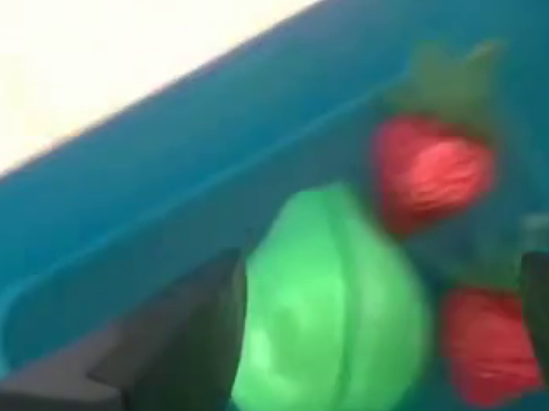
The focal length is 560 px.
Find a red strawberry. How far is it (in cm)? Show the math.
Location: (484, 339)
Opposite edges: (469, 287), (504, 403)
Size in the image = sqrt((504 - 469)^2 + (403 - 287)^2) = 121 px
Actual size ≈ 3.0 cm
Depth = focal length * actual size / size in the image = 560 * 3.0 / 121 = 13.9 cm
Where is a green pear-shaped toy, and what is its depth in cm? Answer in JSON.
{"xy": [337, 334], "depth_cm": 12.3}
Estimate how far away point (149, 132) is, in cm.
12.0
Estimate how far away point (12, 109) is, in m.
0.17
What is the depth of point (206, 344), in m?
0.08
